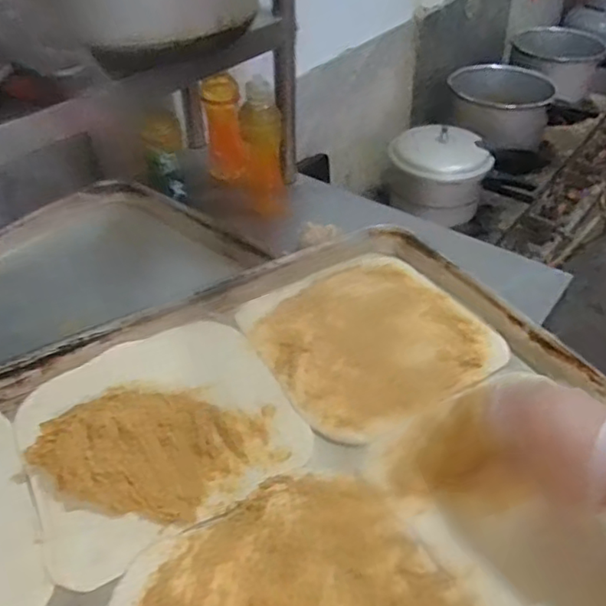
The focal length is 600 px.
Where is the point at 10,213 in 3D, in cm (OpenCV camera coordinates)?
(-50.4, -15.4, 104.7)

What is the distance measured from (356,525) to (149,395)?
0.18 metres

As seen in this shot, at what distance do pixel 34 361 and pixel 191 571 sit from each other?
0.738ft

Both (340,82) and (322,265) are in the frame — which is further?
(340,82)

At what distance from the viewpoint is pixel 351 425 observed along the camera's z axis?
1.507ft

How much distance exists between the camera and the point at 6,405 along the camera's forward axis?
1.578 feet

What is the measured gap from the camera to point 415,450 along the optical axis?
0.44 meters

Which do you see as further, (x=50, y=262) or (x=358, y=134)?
(x=358, y=134)

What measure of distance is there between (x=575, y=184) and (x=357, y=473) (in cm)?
203.3

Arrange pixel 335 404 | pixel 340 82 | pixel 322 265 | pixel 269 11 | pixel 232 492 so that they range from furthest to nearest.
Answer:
1. pixel 340 82
2. pixel 269 11
3. pixel 322 265
4. pixel 335 404
5. pixel 232 492

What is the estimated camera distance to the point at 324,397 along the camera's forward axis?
480 millimetres

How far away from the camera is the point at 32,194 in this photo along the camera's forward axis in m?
1.07

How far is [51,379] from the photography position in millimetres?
501

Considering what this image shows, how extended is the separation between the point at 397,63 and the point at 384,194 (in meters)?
0.40

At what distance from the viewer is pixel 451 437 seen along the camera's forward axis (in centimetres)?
43.6

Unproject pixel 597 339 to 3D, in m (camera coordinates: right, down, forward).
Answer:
(1.028, 0.126, 2.083)

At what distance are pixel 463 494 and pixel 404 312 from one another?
0.18m

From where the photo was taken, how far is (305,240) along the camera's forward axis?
949 mm

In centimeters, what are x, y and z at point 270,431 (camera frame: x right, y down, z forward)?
(-2.5, 9.8, 45.8)

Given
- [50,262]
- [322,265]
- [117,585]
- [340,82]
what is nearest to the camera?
[117,585]

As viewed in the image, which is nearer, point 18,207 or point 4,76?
point 4,76

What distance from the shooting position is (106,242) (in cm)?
69.5

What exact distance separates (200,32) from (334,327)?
0.43 meters
